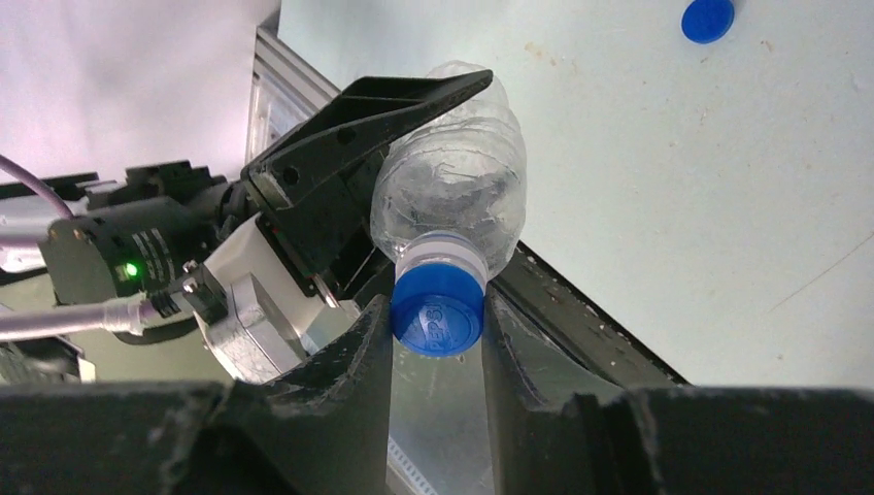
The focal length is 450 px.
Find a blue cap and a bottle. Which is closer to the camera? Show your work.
Blue cap: at (438, 296), depth ≈ 13.0 cm
Bottle: at (447, 213), depth ≈ 17.3 cm
Comparison: 13.0 < 17.3
Closer to the camera: blue cap
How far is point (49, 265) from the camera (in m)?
0.219
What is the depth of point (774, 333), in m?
0.337
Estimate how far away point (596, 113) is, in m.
0.377
